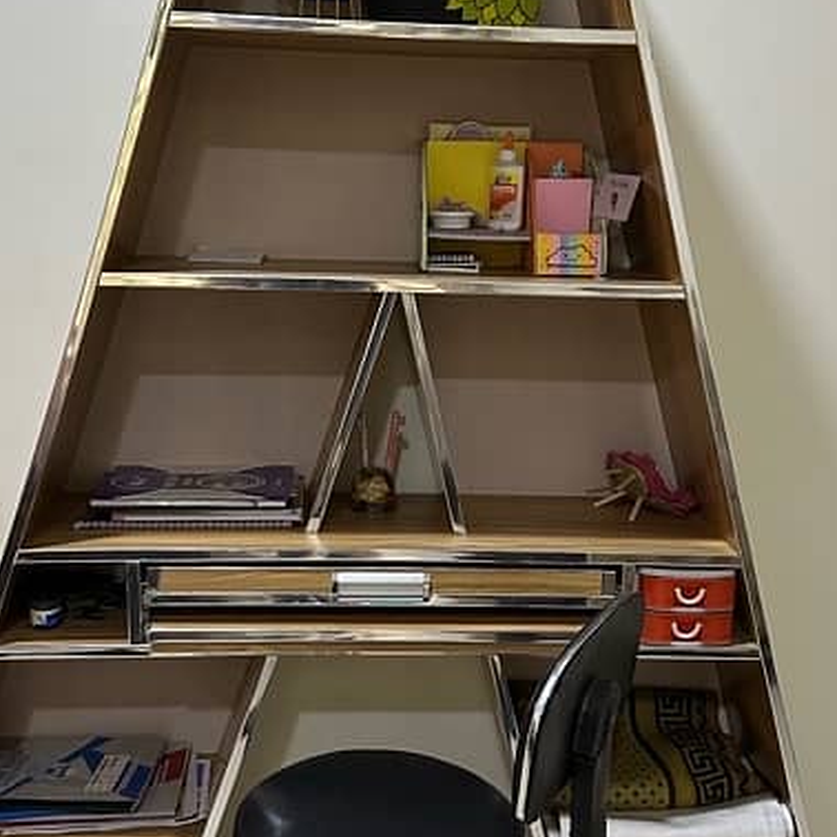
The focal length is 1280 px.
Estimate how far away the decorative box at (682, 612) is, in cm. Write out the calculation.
Opposite edges: (642, 607), (736, 607)
True size ≈ 14.3 cm
Size in pixels = 736 − 642 = 94 px
Depth = focal length × true size / size in pixels = 1280 × 14.3 / 94 = 194.7 cm
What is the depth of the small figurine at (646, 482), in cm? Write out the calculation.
Opposite edges: (593, 502), (698, 502)
True size ≈ 17.5 cm
Size in pixels = 698 − 593 = 105 px
Depth = focal length × true size / size in pixels = 1280 × 17.5 / 105 = 213.3 cm
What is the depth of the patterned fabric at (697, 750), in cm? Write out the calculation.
Opposite edges: (608, 786), (767, 786)
True size ≈ 26.3 cm
Size in pixels = 767 − 608 = 159 px
Depth = focal length × true size / size in pixels = 1280 × 26.3 / 159 = 211.7 cm
